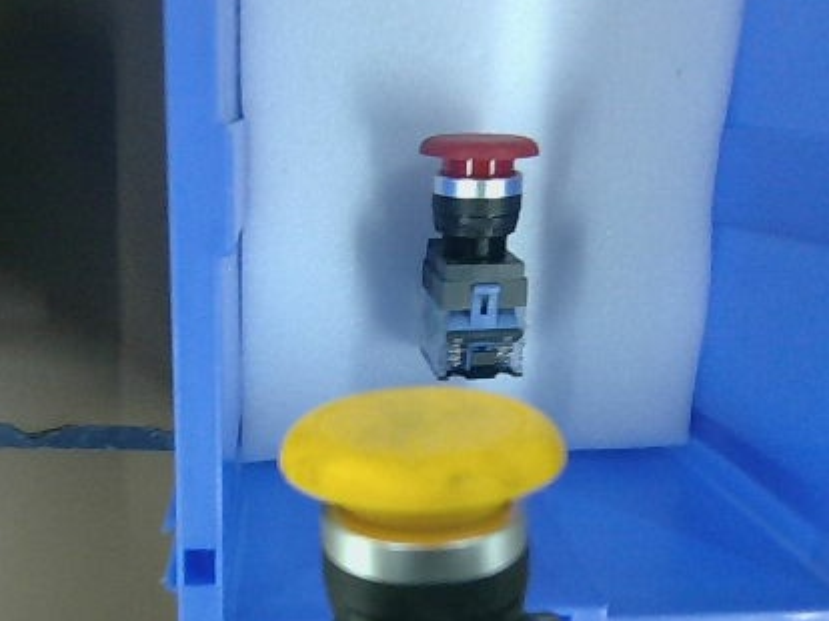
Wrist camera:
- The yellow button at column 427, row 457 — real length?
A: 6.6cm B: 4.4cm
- B
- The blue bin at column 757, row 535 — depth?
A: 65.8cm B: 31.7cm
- B
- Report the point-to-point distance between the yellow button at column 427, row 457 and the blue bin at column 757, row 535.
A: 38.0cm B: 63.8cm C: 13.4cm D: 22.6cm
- D
